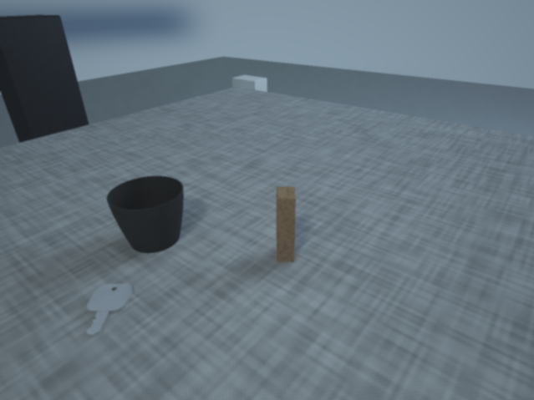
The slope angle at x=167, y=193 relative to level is 80°.
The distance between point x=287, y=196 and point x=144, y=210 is 0.112 m.
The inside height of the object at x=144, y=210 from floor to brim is 0.043 m.
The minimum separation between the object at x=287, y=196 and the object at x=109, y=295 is 0.113 m.
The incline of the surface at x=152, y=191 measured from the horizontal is 81°.
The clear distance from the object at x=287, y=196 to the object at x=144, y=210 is 0.081 m.
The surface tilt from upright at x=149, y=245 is 14°.
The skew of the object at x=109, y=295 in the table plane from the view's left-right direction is 90°.
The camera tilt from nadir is 61°.
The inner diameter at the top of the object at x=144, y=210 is 0.061 m.
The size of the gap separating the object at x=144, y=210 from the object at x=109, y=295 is 0.040 m.
